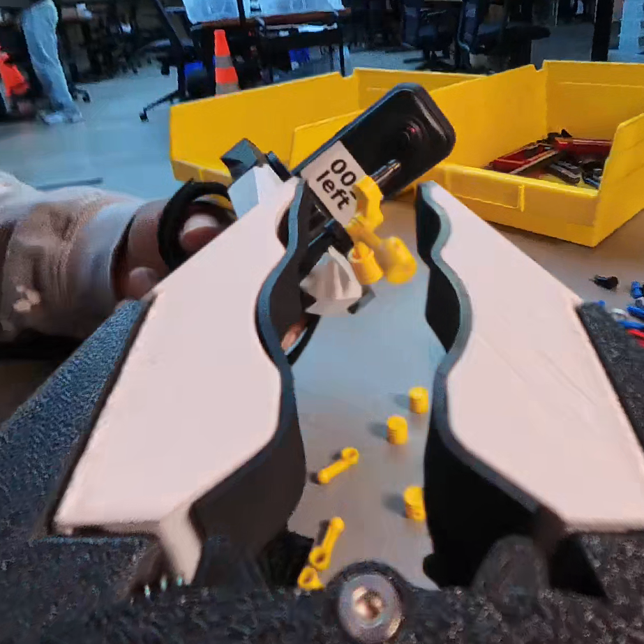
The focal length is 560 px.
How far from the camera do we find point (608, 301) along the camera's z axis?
366mm

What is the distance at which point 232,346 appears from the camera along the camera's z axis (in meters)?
0.089

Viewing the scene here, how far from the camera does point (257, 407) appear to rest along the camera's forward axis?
8.0 centimetres

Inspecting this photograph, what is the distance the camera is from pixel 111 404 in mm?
81

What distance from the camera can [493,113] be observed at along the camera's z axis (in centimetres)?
60.0

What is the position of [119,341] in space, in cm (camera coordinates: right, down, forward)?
(-3.1, 0.2, 9.1)

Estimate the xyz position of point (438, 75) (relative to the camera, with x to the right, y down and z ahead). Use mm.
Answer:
(140, -299, 636)

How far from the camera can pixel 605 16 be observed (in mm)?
2978

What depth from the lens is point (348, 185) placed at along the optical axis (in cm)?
29.8

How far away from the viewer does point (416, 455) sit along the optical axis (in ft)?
0.902

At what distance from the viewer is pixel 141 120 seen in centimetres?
444.7

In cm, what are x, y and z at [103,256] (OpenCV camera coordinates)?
(-12.1, -3.9, 32.1)
